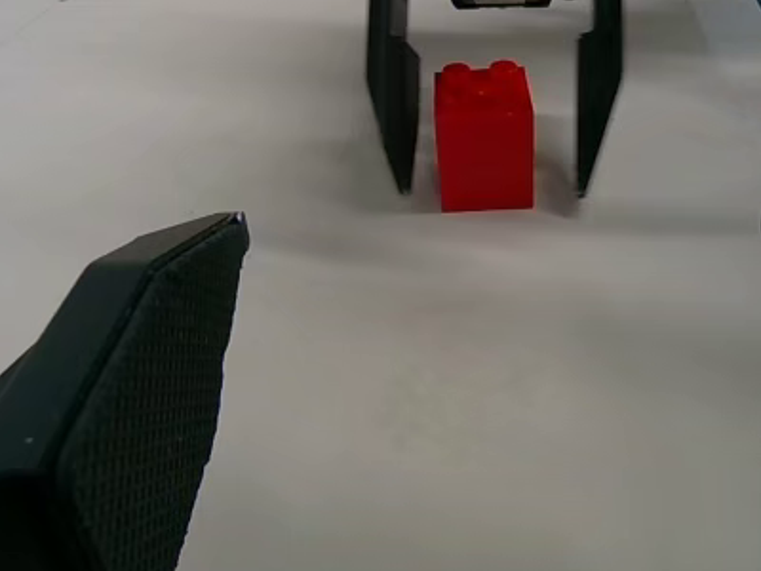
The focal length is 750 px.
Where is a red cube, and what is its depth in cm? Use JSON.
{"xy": [484, 136], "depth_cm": 23.4}
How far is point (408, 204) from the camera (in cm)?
26.4
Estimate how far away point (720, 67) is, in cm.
33.6
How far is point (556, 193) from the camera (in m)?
0.264
